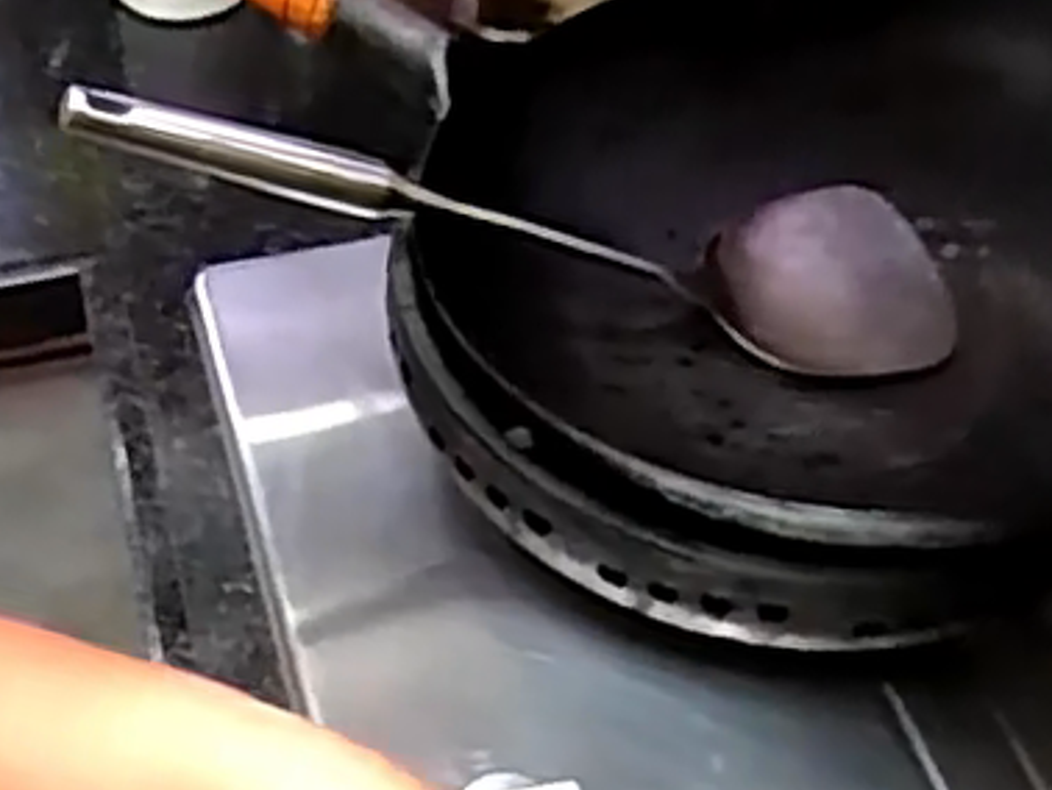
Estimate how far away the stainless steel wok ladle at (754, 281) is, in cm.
61.0
